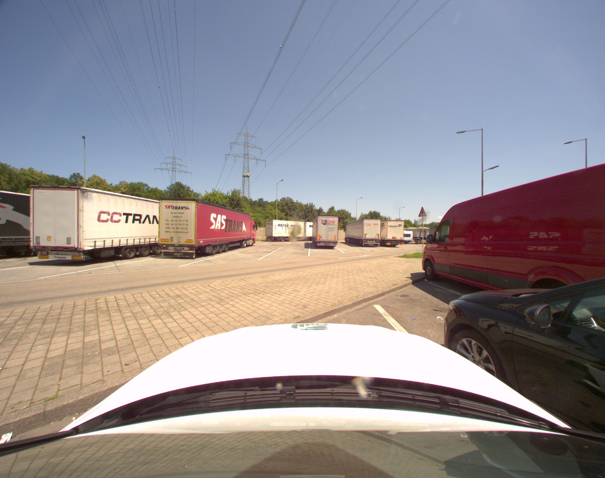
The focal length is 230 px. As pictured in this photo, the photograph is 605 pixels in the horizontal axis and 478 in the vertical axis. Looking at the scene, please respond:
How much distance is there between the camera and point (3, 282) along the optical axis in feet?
27.1

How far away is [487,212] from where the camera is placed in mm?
5281

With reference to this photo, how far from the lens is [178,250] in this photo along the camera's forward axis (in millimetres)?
15308

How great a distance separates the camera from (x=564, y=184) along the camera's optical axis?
357 centimetres

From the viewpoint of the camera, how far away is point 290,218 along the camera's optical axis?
54590mm

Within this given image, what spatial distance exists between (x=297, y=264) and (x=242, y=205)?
36138 mm

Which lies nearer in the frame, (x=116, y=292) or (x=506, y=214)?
(x=506, y=214)

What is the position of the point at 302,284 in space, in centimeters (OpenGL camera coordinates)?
(-14, -138, -676)

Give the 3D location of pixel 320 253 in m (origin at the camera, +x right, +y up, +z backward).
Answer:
(1.23, -1.49, -21.00)

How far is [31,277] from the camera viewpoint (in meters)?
8.96

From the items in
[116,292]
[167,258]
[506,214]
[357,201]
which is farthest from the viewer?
[357,201]

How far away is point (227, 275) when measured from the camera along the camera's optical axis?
9019 millimetres

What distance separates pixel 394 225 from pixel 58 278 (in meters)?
33.0

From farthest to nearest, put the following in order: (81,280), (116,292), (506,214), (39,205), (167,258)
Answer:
(167,258) → (39,205) → (81,280) → (116,292) → (506,214)

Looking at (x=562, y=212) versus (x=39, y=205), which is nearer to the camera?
(x=562, y=212)

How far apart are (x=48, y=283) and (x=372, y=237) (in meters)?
30.2

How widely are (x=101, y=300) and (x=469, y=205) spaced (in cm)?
908

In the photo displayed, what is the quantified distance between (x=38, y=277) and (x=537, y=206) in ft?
52.2

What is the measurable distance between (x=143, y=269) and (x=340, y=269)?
379 inches

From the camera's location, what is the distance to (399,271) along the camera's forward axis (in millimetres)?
9412

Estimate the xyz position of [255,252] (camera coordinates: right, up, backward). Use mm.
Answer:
(-4855, -1352, -21222)

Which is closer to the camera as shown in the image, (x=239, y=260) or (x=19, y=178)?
(x=239, y=260)

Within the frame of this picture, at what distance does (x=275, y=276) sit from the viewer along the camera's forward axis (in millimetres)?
8136
